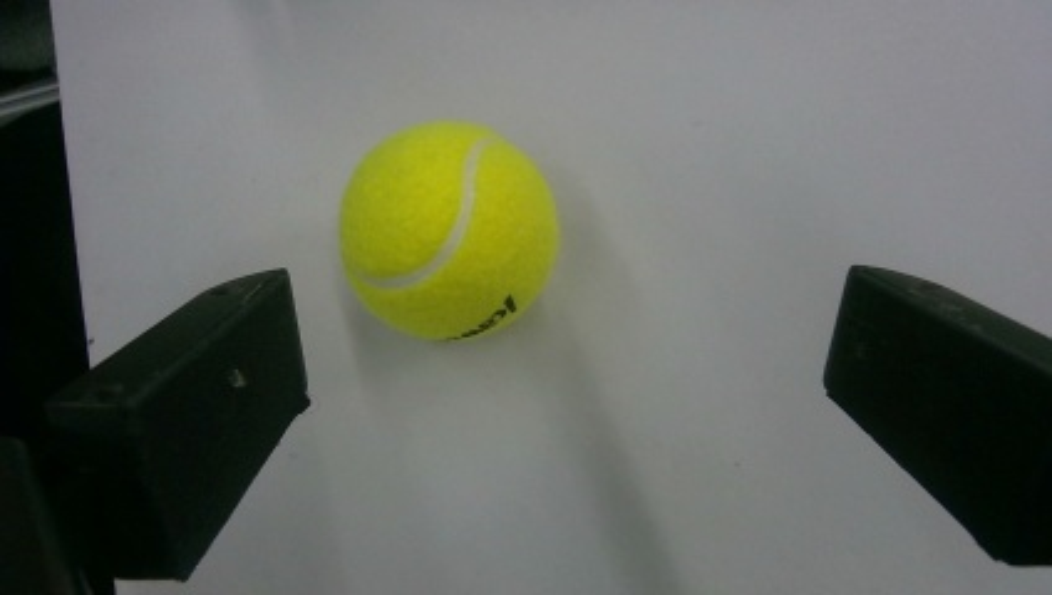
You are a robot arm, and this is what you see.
Teleop here, how wide is the ball so I can set the jaws, in centimetres? No need to be exact. -> It's about 6cm across.
What's the camera depth reading for the ball, in centimetres? No need to be exact. -> The depth is 14cm.
